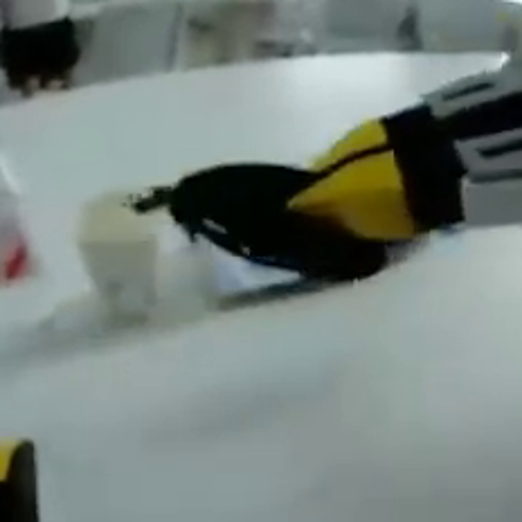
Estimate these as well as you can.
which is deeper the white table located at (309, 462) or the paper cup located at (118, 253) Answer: The paper cup
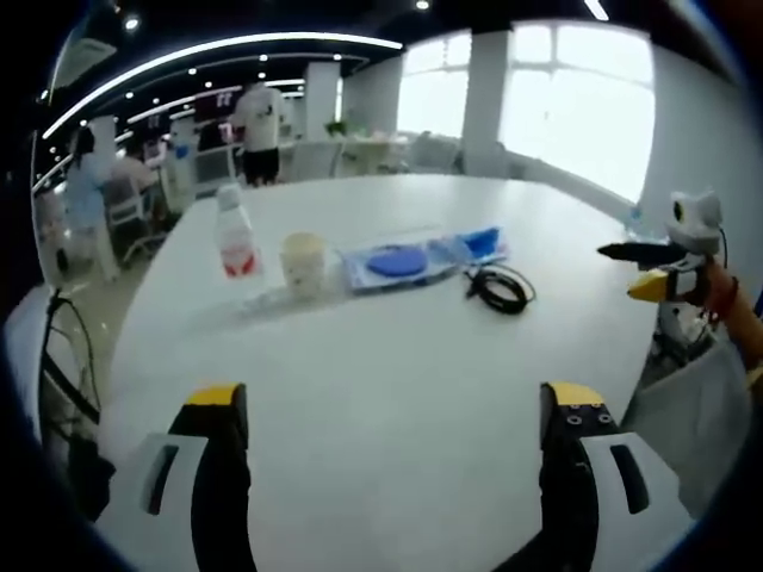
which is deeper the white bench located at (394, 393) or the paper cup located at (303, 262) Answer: The paper cup
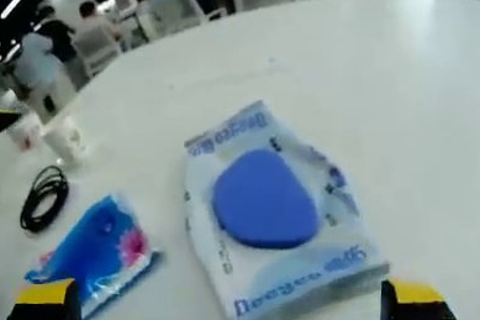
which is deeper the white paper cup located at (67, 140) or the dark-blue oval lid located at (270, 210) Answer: The white paper cup
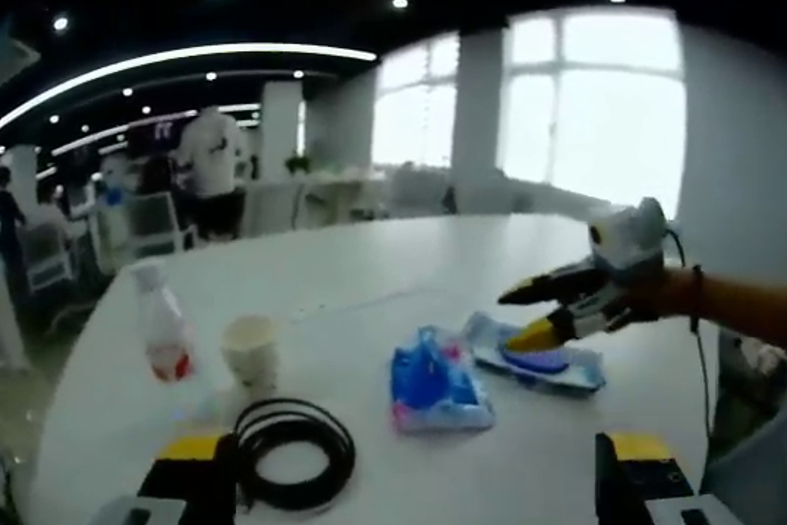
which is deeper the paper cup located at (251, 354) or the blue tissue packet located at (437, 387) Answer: The blue tissue packet
